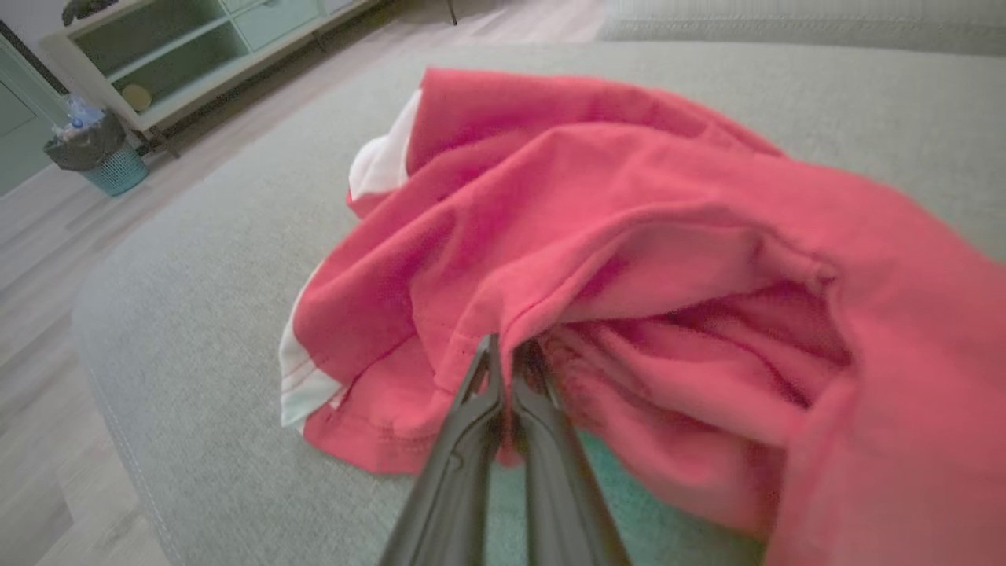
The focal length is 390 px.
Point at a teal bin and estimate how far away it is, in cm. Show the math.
Position in the image: (116, 175)
Endpoints: (97, 185), (140, 158)
Size in pixels = √((140 − 97)² + (185 − 158)²) = 51 px
Actual size ≈ 18.7 cm
Depth = focal length × actual size / size in pixels = 390 × 18.7 / 51 = 143.0 cm
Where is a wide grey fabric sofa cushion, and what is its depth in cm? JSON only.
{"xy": [892, 115], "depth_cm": 17.6}
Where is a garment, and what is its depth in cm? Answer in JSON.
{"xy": [763, 313], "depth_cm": 9.4}
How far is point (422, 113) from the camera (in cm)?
13.0
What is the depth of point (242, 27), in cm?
161.7
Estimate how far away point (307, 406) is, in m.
0.16
